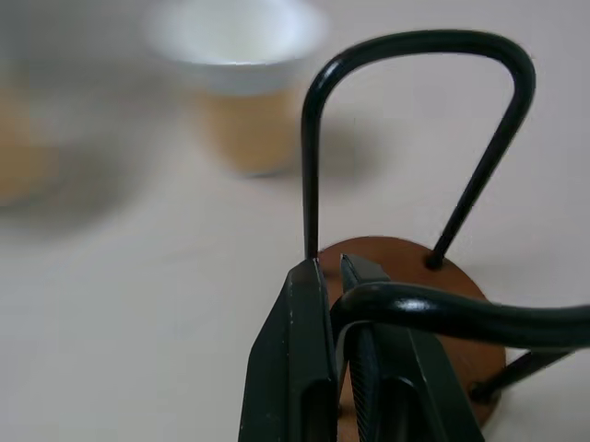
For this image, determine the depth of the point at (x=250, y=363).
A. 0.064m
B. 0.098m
A
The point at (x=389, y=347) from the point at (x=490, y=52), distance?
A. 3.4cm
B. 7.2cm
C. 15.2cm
B
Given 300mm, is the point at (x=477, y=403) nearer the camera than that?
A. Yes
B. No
A
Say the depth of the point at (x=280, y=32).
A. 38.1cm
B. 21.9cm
B
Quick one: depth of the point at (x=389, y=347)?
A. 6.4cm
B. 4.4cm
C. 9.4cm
A
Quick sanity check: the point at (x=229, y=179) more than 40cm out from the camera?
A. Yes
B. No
B
